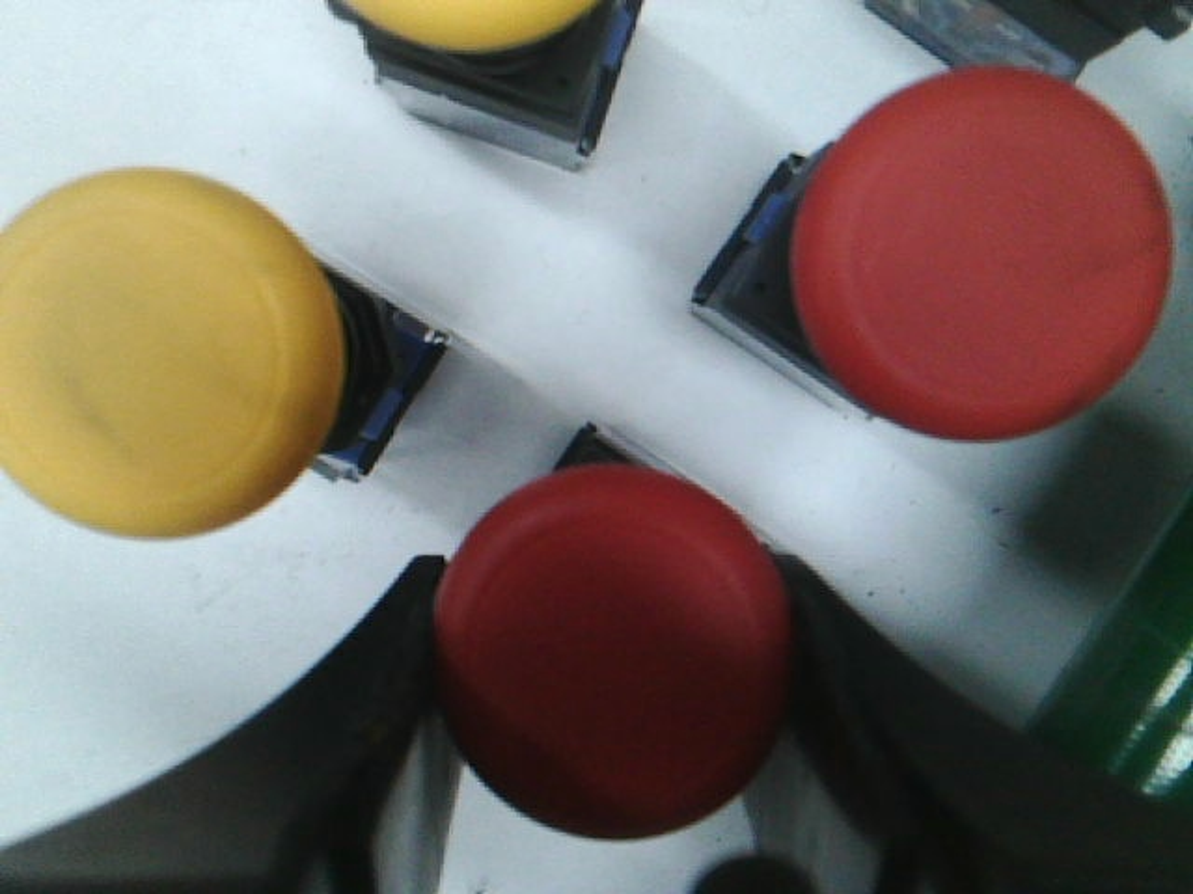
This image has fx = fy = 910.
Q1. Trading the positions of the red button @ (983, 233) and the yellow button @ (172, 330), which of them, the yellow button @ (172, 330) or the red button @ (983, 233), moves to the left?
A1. The red button.

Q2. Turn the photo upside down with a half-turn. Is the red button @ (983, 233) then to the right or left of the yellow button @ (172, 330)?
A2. Left.

